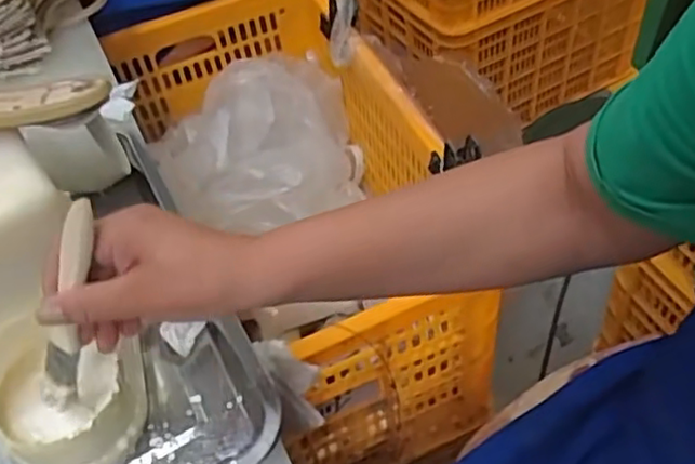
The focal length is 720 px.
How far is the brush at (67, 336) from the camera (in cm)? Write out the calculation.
Edge pixels: (80, 197), (59, 405)
Actual size across the line of sight ~ 12.5 cm
Apparent size = sqrt((80 - 59)**2 + (405 - 197)**2) = 209 px
Distance = focal length * actual size / apparent size = 720 * 12.5 / 209 = 43.1 cm
